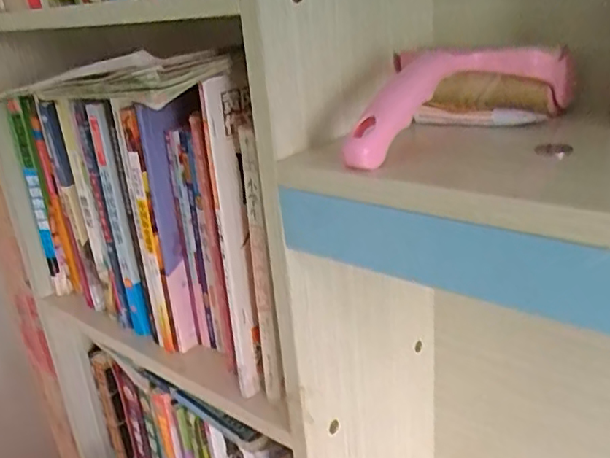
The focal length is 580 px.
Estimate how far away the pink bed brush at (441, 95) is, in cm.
35.7
